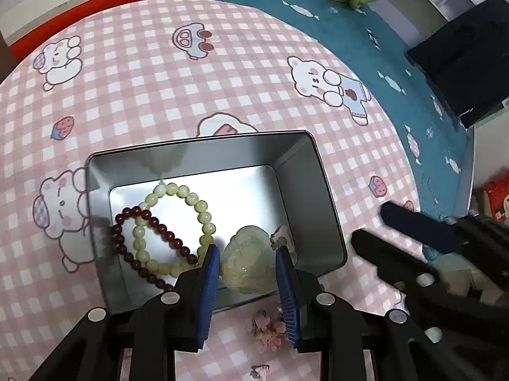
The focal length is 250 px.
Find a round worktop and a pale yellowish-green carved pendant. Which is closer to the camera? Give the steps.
Round worktop: pixel (151, 67), depth ≈ 20.8 cm
Pale yellowish-green carved pendant: pixel (247, 257), depth ≈ 12.4 cm
Depths: 12.4 < 20.8
Closer to the camera: pale yellowish-green carved pendant
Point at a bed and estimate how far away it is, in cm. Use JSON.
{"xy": [363, 27], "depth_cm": 95.5}
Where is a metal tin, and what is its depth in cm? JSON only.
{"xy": [299, 178], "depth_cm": 18.2}
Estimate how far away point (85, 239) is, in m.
0.153
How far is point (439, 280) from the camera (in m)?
0.080
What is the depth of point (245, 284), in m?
0.121
